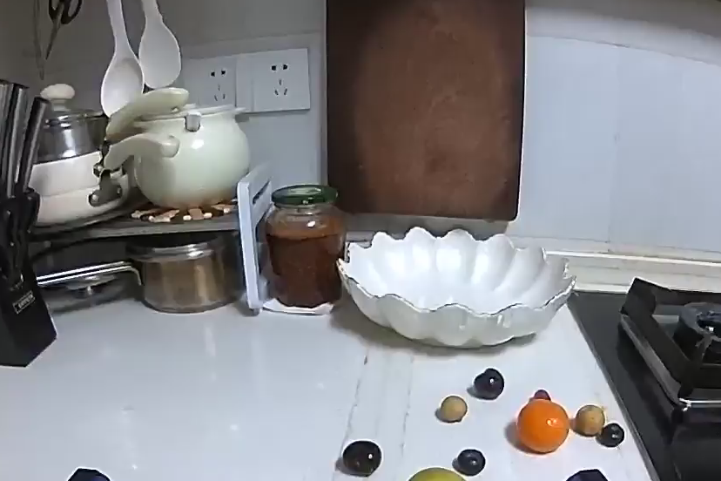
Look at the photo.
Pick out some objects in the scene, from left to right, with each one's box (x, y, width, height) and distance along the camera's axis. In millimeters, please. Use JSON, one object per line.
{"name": "stainless steel saucepan", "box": [39, 234, 204, 79], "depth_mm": 658}
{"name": "glass jar", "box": [266, 185, 79, 123], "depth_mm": 636}
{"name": "white scalloped bowl", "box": [338, 228, 236, 120], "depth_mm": 712}
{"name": "dark purple grape", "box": [341, 440, 40, 37], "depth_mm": 389}
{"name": "dark purple grape", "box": [472, 368, 33, 32], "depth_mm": 478}
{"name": "orange fruit", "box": [516, 397, 53, 56], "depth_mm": 397}

